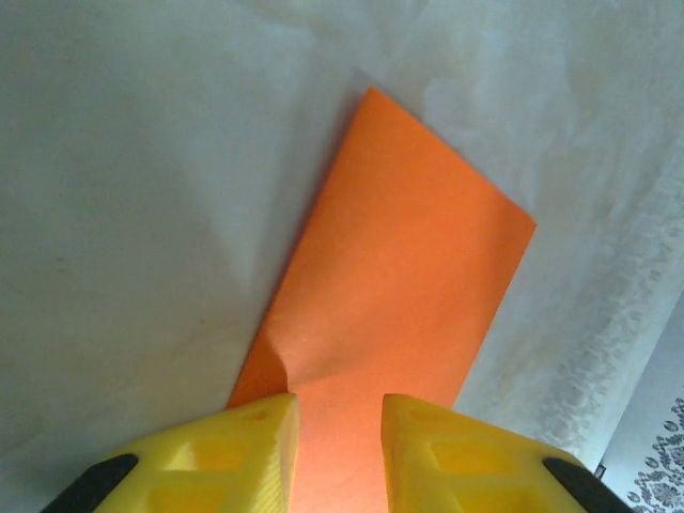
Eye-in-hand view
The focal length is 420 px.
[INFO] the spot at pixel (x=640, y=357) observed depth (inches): 17
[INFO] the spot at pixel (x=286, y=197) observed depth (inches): 3
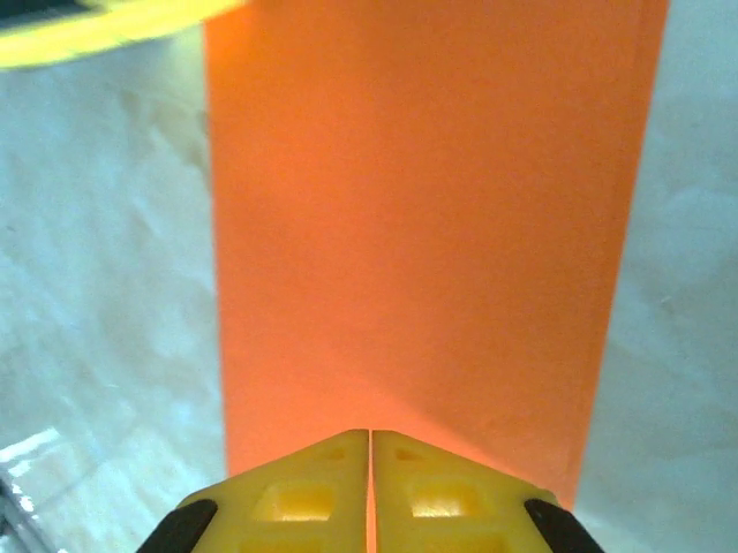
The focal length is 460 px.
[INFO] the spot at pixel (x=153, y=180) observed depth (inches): 5
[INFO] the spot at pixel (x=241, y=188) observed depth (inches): 5
